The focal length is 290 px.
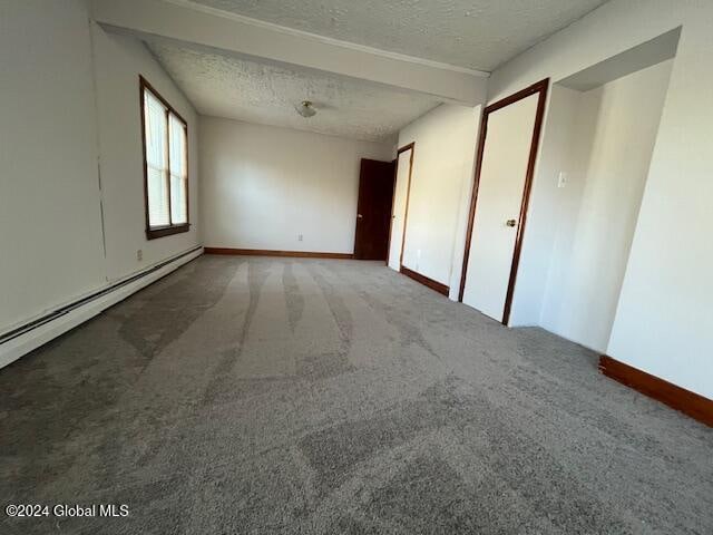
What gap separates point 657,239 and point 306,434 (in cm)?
220

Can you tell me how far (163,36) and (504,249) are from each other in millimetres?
3437

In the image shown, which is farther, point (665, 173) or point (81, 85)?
point (81, 85)

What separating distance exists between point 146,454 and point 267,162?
208 inches

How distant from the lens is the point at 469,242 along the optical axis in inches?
130

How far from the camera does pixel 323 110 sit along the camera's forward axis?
4406mm

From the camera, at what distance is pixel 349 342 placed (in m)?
2.09

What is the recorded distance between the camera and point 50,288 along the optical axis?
6.00ft

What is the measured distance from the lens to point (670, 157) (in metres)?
1.64

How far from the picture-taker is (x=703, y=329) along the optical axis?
1520 millimetres

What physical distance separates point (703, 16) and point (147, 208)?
14.7 ft

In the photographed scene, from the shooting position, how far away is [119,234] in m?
2.62

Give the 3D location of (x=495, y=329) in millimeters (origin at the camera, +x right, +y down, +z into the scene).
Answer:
(1249, 557, 2600)

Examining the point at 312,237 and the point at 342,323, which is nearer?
the point at 342,323

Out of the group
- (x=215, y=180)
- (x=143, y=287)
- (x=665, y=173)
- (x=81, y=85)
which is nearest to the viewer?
(x=665, y=173)

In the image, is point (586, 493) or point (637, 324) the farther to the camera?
point (637, 324)

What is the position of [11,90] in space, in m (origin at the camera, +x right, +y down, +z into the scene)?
(-1.82, -0.93, 1.53)

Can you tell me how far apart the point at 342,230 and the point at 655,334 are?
16.4ft

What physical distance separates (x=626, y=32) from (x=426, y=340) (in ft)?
8.03

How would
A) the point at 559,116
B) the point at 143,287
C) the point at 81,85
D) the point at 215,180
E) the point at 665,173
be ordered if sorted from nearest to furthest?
the point at 665,173, the point at 81,85, the point at 559,116, the point at 143,287, the point at 215,180

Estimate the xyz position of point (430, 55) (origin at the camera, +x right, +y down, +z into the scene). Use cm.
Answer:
(71, -203, 276)

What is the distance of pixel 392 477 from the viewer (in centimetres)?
102

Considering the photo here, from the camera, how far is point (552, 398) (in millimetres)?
1604
